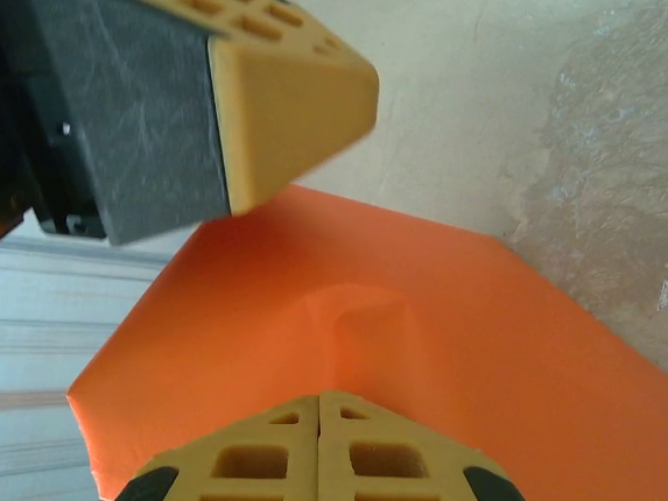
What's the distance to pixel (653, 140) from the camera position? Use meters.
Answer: 0.196 meters
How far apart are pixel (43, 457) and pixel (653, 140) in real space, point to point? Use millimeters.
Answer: 831 millimeters
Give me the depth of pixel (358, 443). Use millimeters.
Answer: 72 millimeters
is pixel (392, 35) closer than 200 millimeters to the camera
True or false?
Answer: false
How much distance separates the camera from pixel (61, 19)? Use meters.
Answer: 0.079 meters
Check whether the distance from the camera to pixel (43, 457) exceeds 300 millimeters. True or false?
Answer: true
